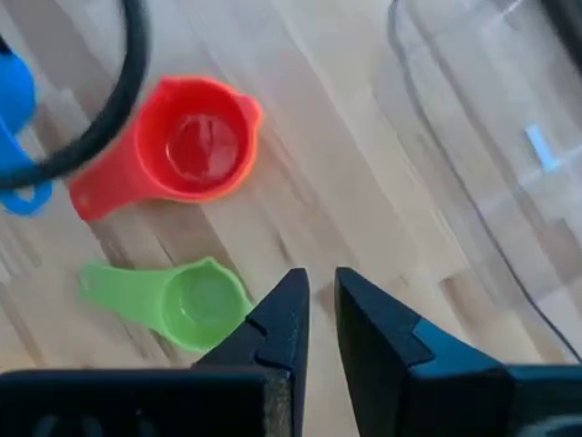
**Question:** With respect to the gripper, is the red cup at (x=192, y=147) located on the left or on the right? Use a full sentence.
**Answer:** In the photo, the red cup at (x=192, y=147) is found to the left of the gripper.

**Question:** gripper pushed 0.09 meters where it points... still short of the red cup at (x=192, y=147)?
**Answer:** Yes.

